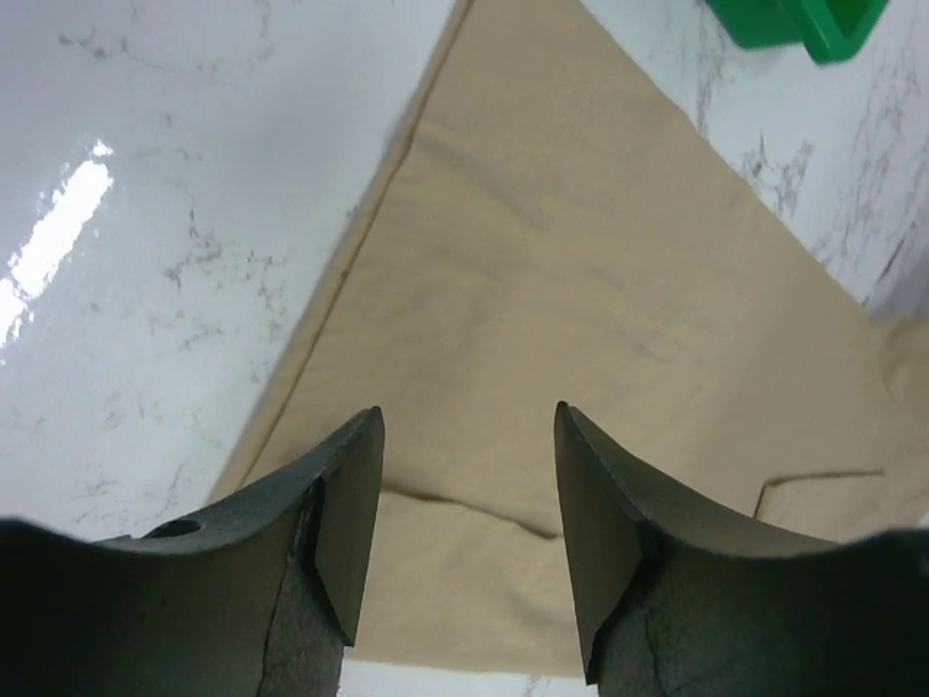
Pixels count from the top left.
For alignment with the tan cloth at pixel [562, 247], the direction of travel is right.
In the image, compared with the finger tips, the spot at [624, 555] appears lower.
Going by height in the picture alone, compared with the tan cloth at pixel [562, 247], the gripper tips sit lower.
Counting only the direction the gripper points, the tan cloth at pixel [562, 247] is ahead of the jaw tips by 0.16 meters.
